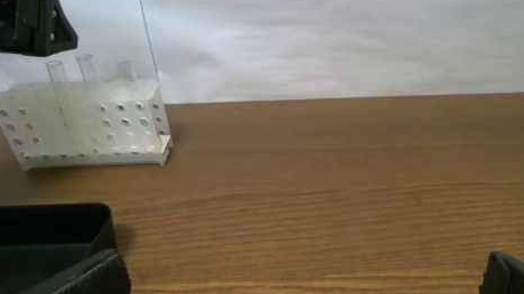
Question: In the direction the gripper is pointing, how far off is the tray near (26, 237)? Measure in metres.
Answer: 0.151 metres

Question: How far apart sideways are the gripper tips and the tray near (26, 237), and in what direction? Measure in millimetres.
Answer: 265 millimetres to the left

